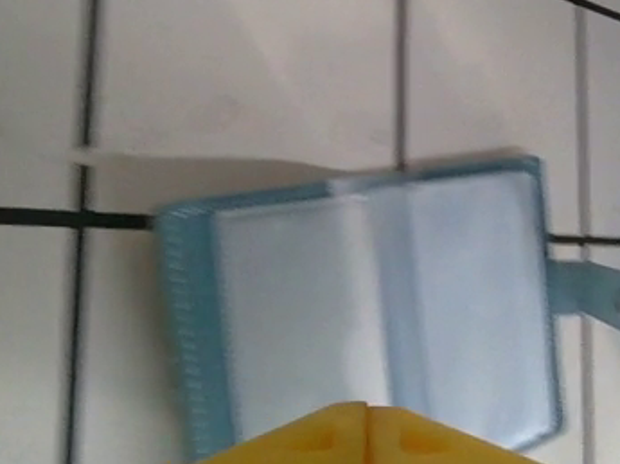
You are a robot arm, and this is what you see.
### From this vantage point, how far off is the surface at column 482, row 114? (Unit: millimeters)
About 249 mm.

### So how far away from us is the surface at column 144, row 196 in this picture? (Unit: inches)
About 7.1 in.

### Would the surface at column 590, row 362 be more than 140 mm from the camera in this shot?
Yes.

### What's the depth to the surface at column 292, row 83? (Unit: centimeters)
About 20.4 cm.

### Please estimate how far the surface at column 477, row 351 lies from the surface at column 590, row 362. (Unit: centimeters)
About 7.5 cm.

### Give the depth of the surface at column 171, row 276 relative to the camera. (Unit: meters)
About 0.175 m.

